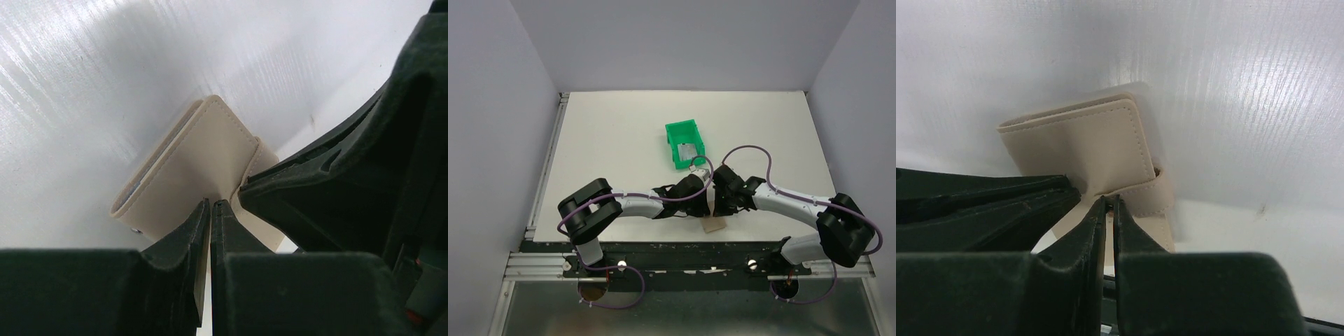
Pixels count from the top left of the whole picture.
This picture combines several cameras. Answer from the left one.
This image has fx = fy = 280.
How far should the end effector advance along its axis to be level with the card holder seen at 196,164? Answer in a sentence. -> The along-axis distance from the fingertips to the card holder seen at 196,164 works out to 0.5 in.
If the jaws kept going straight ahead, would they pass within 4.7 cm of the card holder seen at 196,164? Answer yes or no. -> Yes.
